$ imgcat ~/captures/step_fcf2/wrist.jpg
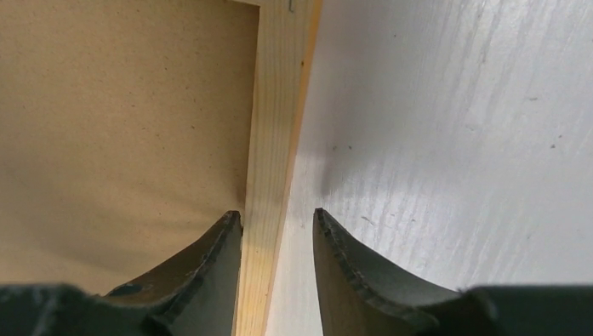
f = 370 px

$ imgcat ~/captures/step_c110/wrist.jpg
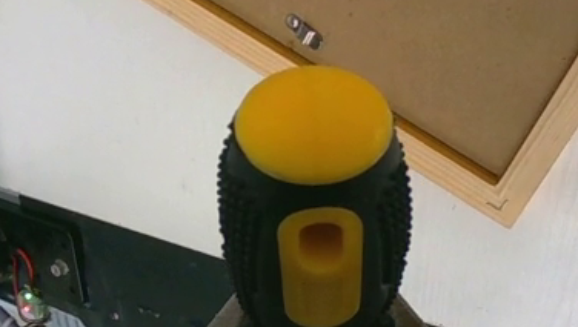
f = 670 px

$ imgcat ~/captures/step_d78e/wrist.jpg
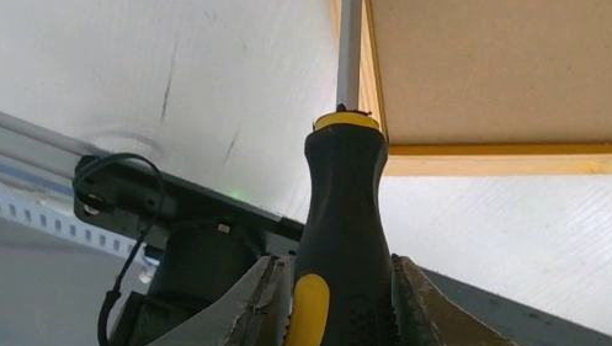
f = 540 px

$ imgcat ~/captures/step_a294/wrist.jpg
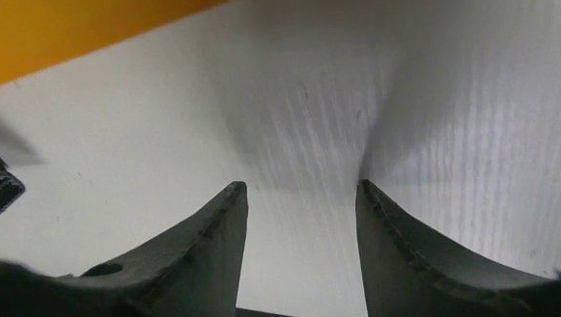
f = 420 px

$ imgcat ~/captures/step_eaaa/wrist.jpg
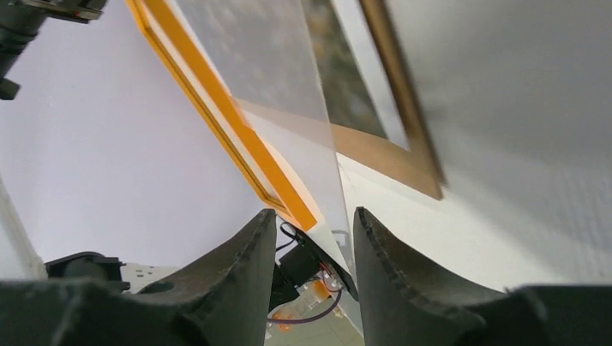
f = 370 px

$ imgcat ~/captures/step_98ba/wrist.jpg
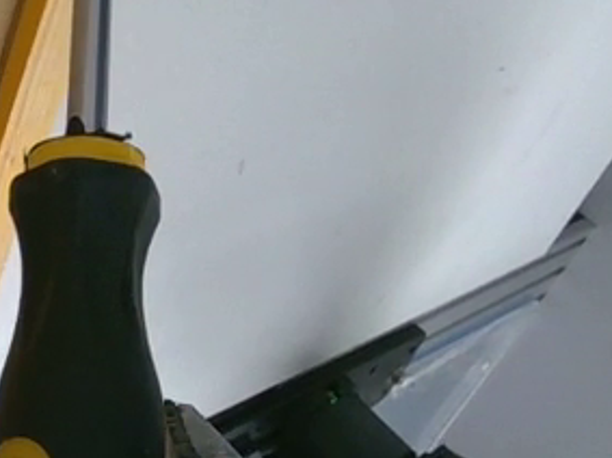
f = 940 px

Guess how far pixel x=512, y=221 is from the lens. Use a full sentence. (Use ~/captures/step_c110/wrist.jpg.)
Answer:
Pixel x=512, y=221 is at a depth of 300 mm.
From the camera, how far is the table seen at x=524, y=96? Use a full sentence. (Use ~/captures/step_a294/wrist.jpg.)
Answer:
From the lens, the table seen at x=524, y=96 is about 107 mm away.
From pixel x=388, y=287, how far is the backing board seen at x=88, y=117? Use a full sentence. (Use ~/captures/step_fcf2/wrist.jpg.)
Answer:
Taking depth into account, pixel x=388, y=287 and the backing board seen at x=88, y=117 are 138 mm apart.
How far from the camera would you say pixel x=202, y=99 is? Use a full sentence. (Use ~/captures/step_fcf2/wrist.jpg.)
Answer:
Pixel x=202, y=99 lies at roughly 133 mm from the camera.
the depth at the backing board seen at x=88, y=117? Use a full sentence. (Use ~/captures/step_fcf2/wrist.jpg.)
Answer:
Measured from the camera, the backing board seen at x=88, y=117 is 150 mm away.
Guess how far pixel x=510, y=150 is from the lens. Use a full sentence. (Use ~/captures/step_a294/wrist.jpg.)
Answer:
Looking through the camera, pixel x=510, y=150 is about 121 mm away.
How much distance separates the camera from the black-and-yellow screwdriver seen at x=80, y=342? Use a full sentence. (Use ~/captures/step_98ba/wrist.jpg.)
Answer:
From where the picture was taken, the black-and-yellow screwdriver seen at x=80, y=342 is about 119 mm away.
